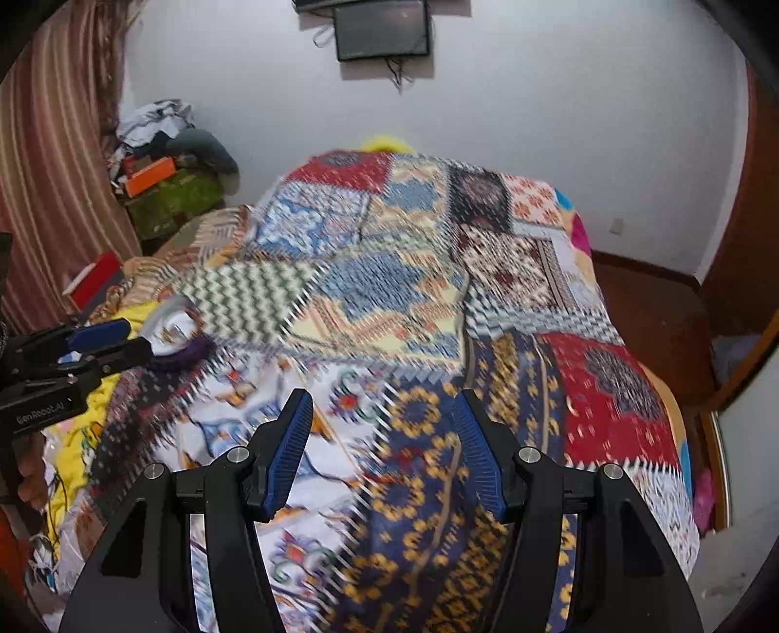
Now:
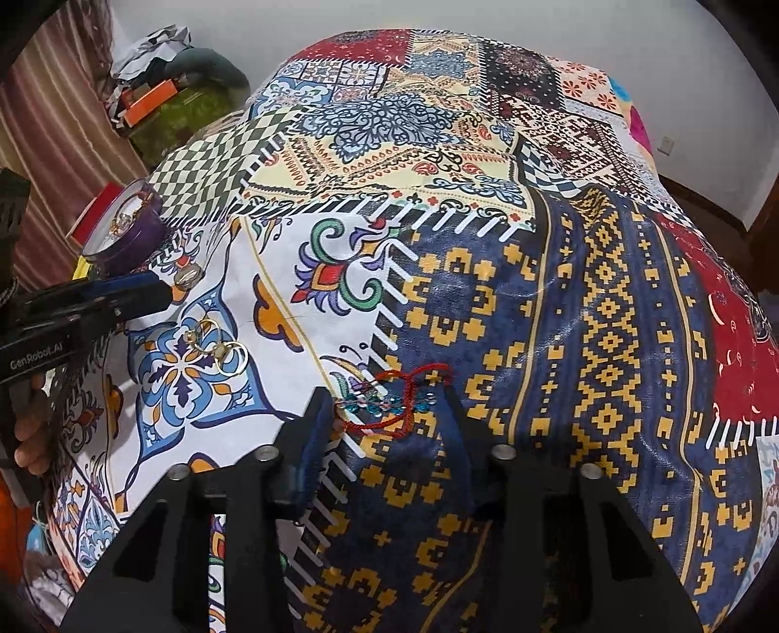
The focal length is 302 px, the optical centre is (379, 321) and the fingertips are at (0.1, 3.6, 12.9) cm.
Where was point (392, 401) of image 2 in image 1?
[387, 468]
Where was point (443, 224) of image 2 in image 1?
[411, 375]
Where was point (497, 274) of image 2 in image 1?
[439, 400]
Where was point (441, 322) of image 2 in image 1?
[411, 426]
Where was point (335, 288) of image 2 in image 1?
[352, 409]
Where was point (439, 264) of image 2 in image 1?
[409, 396]
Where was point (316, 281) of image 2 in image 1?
[341, 404]
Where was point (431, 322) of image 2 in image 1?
[405, 426]
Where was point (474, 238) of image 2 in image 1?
[427, 381]
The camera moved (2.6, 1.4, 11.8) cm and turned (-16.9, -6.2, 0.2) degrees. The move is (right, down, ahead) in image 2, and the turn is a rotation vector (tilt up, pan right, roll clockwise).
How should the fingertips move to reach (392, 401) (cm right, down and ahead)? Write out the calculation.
In image 1: (387, 468)
Lens distortion: too large to triangulate
Estimated depth ≈ 11.9 cm
Right of the camera = (x − centre x) × depth / focal length = (392 − 379) × 11.9 / 302 = 0.5 cm
Down from the camera = (y − centre y) × depth / focal length = (401 − 321) × 11.9 / 302 = 3.2 cm
Offset = (right, down, depth) − fingertips = (0.5, 3.2, 11.9) − (0.1, 3.6, 12.9) = (0.4, -0.4, -1.0) cm
Between the fingers? yes
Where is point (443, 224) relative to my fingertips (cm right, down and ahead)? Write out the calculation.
In image 1: (411, 375)
Lens distortion: too large to triangulate
Estimated depth ≈ 12.7 cm
Right of the camera ≈ 2.8 cm
Down from the camera ≈ -4.3 cm
Offset = (right, down, depth) − fingertips = (2.8, -4.3, 12.7) − (0.1, 3.6, 12.9) = (2.7, -7.9, -0.2) cm
Between the fingers? no
